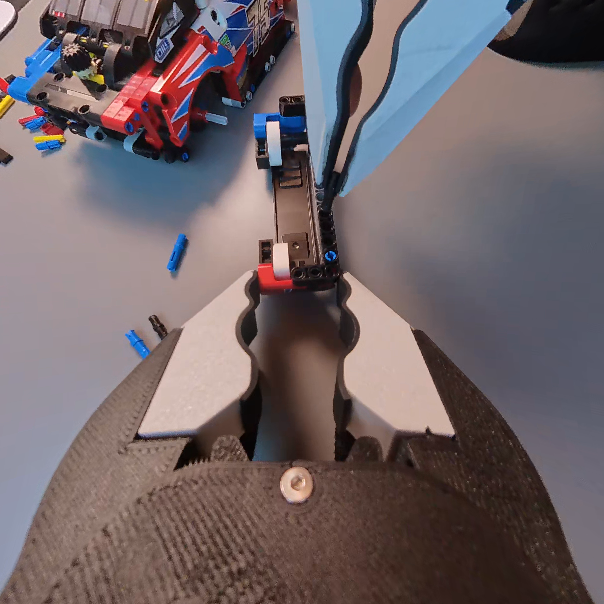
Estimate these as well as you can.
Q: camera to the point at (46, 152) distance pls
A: 20.4 cm
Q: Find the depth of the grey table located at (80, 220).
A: 18.3 cm
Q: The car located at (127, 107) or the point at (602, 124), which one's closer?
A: the car located at (127, 107)
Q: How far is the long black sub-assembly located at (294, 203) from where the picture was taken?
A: 16.6 cm
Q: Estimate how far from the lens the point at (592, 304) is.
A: 14.4 cm
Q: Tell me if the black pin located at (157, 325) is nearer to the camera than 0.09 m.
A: nope
